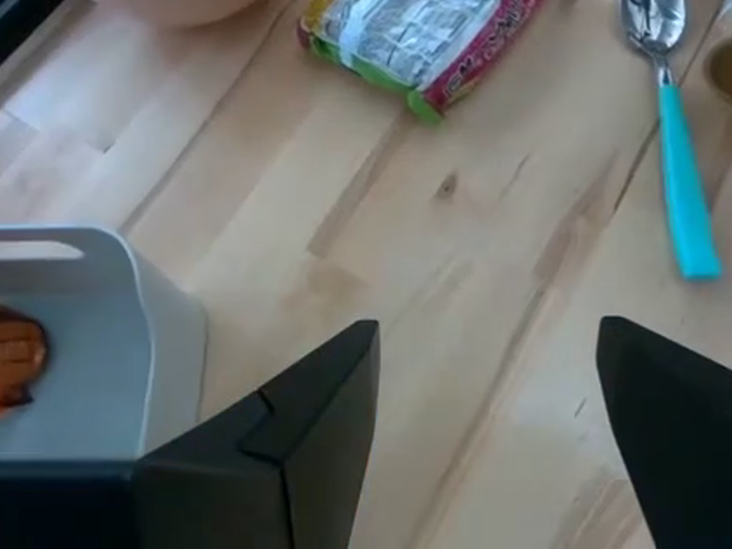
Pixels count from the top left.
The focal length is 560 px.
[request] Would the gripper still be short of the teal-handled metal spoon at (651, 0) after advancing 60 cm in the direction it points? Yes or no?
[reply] no
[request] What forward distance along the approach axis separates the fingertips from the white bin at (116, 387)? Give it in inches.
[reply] ~5.3 in
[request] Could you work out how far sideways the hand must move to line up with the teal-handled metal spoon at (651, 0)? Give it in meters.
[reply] right by 0.111 m
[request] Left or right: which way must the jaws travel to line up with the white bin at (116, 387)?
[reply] left
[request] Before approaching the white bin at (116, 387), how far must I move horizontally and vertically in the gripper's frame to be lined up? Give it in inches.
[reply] left by 6.7 in, then down by 4.1 in
